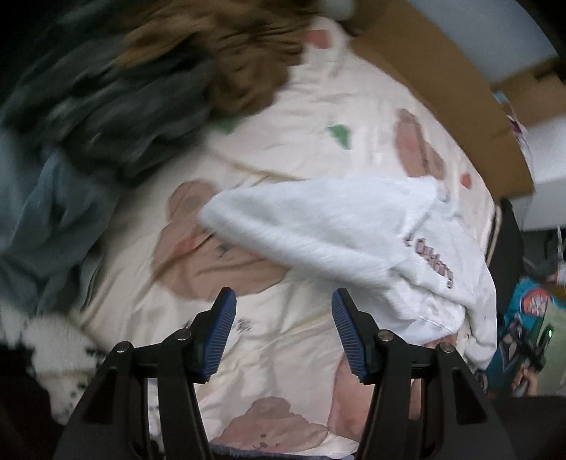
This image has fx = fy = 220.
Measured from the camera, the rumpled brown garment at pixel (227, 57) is 21 cm away.
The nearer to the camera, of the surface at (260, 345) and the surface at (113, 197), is the surface at (113, 197).
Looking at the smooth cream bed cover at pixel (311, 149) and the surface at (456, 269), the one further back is the surface at (456, 269).
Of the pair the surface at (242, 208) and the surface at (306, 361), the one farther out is the surface at (306, 361).
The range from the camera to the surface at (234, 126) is 29 cm.
